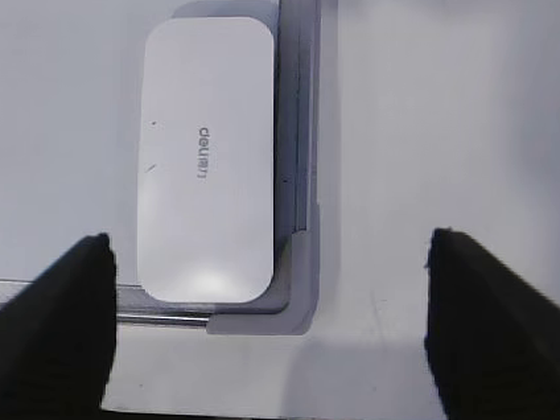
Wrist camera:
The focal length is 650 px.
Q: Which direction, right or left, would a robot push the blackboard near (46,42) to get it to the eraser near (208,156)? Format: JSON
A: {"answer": "right"}
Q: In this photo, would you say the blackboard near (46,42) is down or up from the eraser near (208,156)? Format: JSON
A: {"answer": "up"}
